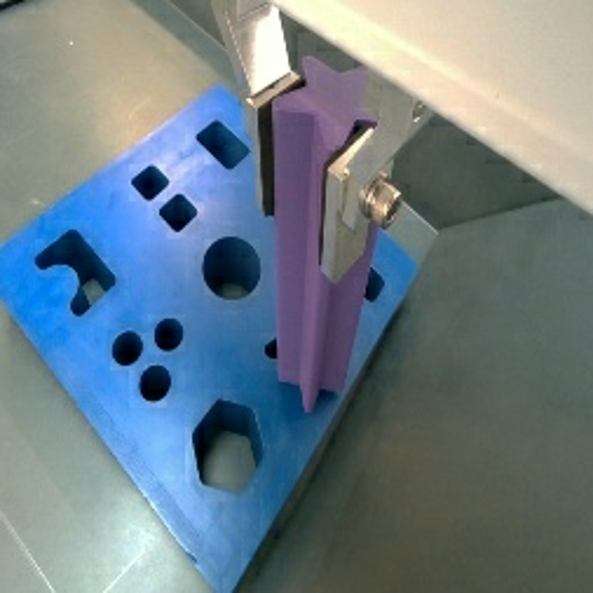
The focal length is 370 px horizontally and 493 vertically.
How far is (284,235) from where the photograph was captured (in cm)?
16.0

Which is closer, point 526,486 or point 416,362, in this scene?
point 526,486

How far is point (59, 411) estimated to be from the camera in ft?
0.844

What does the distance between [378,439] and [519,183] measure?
0.219 meters

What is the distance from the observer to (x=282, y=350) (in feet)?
0.693

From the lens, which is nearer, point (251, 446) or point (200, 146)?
point (251, 446)

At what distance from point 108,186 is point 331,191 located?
232 millimetres

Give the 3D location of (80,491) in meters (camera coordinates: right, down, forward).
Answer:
(-0.144, 0.098, 0.240)

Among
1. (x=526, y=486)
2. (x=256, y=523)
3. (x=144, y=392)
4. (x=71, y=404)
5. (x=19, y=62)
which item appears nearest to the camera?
(x=526, y=486)

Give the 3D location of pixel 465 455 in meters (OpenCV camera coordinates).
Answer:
(0.096, 0.068, 0.209)

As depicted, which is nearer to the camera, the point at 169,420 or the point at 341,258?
the point at 341,258

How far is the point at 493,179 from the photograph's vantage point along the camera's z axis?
1.109 feet

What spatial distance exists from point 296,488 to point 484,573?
12.8cm

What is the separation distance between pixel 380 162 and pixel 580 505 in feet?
0.508

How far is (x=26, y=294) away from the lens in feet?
0.777

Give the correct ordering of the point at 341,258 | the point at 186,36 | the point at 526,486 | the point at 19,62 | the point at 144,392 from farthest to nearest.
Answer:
1. the point at 186,36
2. the point at 19,62
3. the point at 144,392
4. the point at 526,486
5. the point at 341,258

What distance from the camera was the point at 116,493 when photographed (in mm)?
243

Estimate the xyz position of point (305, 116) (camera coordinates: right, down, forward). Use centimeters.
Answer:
(0.3, -4.7, 12.8)

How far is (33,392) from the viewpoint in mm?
259

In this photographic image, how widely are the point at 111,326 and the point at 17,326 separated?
0.102 meters

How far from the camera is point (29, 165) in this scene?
33.6 centimetres

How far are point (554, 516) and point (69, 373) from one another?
266mm

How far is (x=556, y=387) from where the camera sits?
0.675 ft
